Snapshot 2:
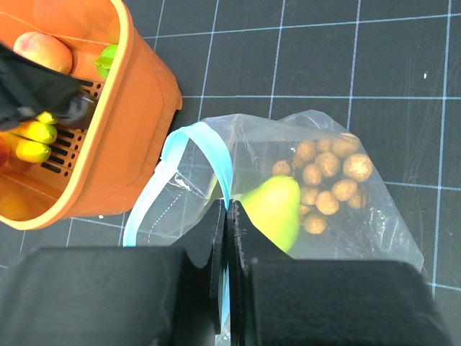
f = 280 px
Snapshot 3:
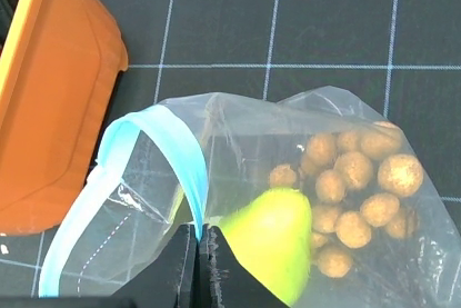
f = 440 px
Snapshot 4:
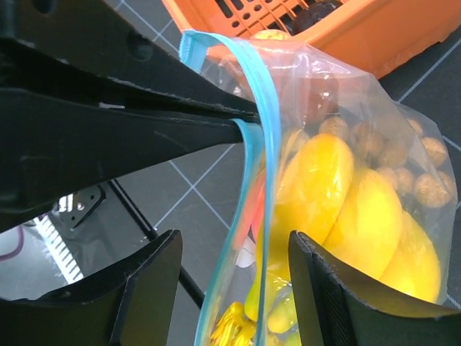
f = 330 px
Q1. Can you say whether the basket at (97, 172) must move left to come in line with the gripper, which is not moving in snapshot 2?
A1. no

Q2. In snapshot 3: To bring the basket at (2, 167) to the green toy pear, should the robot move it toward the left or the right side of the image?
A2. right

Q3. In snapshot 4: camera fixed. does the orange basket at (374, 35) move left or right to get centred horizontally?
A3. left

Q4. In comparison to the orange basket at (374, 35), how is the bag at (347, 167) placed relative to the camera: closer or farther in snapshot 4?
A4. closer

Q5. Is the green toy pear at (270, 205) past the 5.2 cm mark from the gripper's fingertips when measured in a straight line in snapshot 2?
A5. yes

